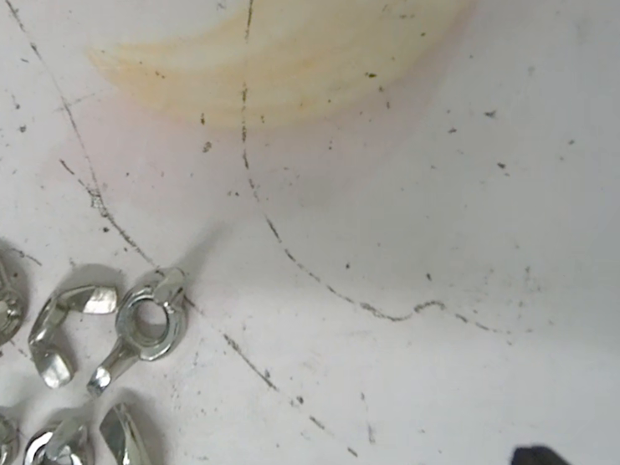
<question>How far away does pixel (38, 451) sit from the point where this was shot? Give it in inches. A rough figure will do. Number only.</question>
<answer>7</answer>
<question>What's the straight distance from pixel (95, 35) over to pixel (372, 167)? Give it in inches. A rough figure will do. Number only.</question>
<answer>4</answer>
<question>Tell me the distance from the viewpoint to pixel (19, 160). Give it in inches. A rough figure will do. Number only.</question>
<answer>7</answer>
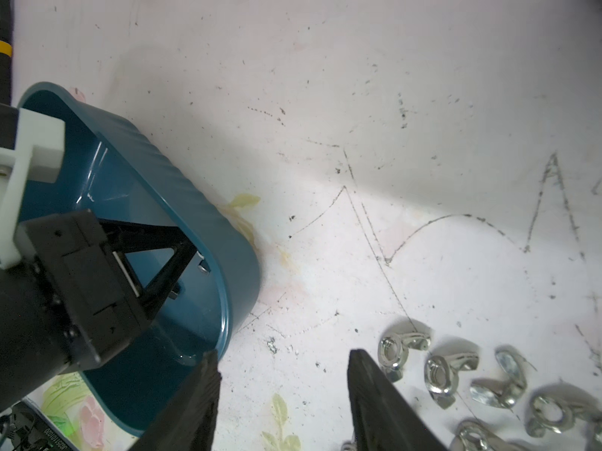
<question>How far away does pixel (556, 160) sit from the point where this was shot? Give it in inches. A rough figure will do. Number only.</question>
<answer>6</answer>
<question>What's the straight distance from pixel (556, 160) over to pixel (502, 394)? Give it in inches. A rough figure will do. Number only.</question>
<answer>5</answer>
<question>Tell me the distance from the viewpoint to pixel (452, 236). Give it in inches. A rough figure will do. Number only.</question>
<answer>6</answer>
